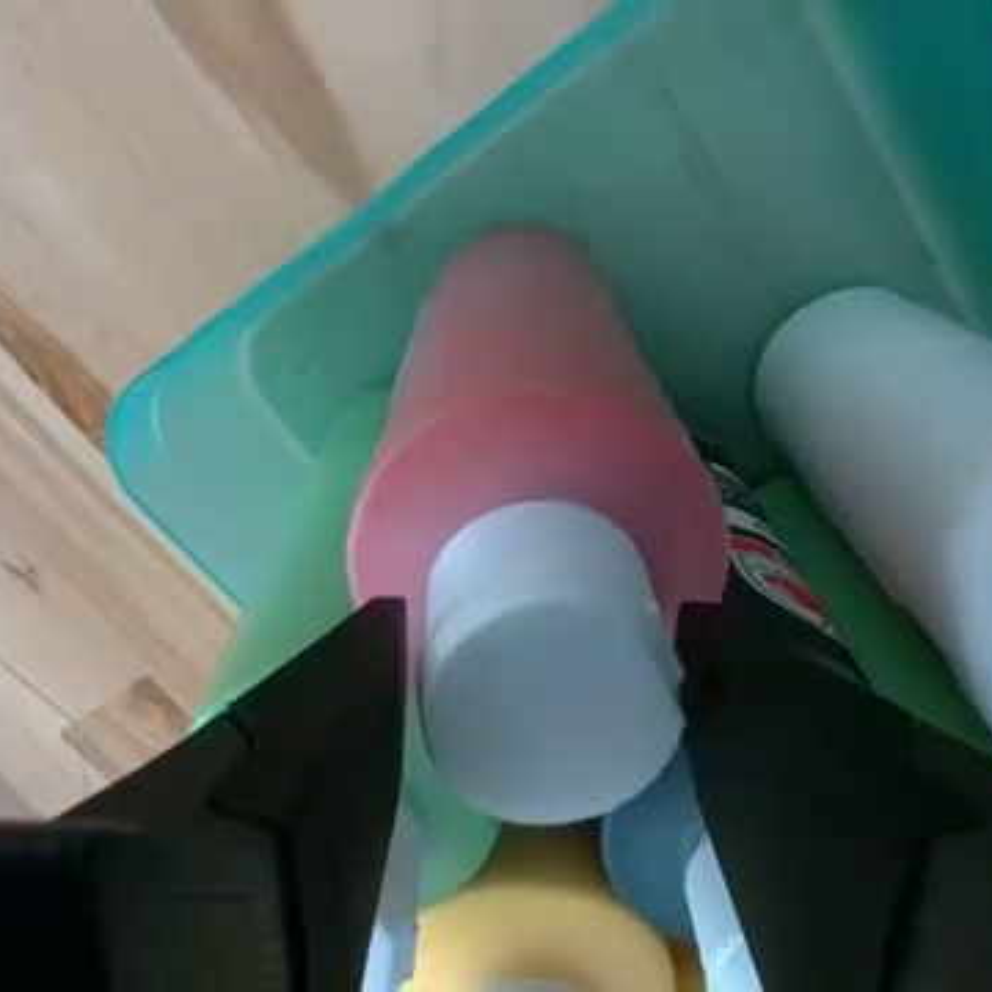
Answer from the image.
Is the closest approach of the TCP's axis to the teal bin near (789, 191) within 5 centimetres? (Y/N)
N
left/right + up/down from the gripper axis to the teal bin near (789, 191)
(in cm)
7.1 centimetres to the right / 5.3 centimetres up
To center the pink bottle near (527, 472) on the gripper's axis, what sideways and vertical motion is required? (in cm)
0.2 centimetres to the left / 2.2 centimetres up
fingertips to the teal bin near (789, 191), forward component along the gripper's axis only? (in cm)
14.0 centimetres
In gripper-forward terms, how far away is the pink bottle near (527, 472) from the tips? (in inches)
0.2 inches
